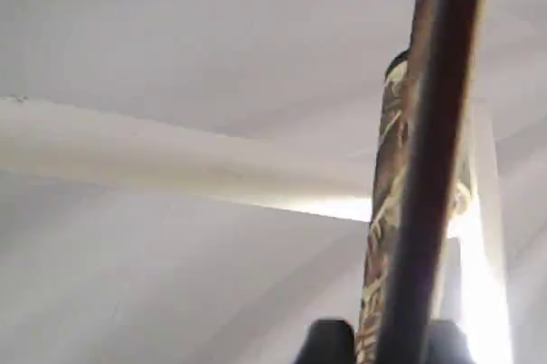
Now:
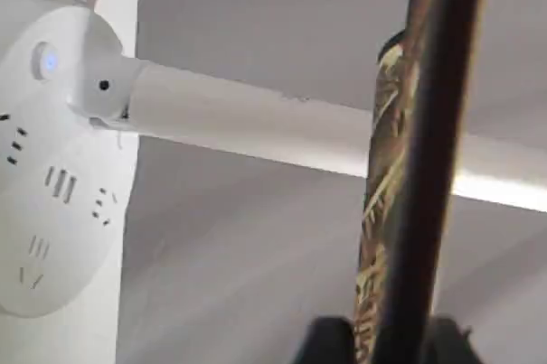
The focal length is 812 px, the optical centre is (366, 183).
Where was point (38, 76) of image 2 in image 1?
out of view
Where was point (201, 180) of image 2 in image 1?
out of view
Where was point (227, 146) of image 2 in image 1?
out of view
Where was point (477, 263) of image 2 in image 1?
[291, 268]
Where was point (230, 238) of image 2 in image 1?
[21, 257]
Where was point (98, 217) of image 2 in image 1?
out of view
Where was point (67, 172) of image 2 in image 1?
out of view
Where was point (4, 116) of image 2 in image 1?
out of view
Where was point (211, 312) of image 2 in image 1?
[4, 339]
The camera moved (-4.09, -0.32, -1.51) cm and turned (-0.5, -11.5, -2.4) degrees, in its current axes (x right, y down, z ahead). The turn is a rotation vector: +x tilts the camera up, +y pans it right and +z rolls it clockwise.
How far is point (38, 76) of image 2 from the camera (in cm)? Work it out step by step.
Match in image 1: out of view, so can't triangulate
Depth by eye ≈ 34.1 cm
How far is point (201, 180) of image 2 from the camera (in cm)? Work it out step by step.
Match in image 1: out of view, so can't triangulate
Depth by eye ≈ 119.5 cm
